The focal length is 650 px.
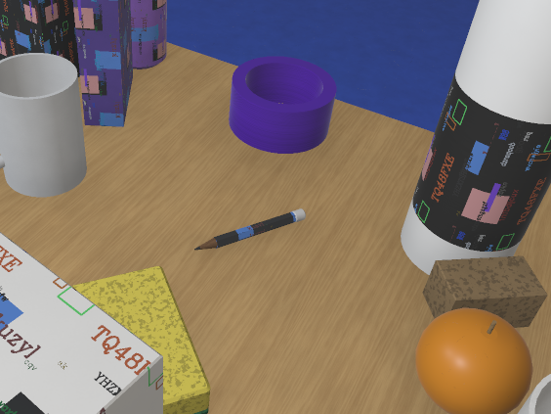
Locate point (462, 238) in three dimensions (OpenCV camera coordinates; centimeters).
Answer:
(13.8, 2.3, 49.0)

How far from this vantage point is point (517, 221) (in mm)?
479

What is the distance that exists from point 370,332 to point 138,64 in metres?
0.397

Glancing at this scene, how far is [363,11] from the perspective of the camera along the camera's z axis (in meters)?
2.628

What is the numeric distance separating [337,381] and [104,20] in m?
0.354

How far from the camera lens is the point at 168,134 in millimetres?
626

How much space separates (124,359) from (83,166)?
0.363m

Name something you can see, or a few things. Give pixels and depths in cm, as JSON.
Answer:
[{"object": "pencil", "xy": [253, 230], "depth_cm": 52.8}, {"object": "mug", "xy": [30, 124], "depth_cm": 49.0}, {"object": "box", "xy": [486, 288], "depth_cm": 47.0}]

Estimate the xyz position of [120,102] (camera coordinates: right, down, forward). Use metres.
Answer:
(-0.148, -0.100, 0.606)

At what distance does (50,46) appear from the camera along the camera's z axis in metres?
0.626

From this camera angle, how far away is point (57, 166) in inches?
20.68

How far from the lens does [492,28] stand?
15.87 inches

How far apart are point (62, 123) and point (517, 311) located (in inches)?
14.64

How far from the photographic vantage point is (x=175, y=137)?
623 millimetres

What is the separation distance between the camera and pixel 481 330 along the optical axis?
15.97 inches
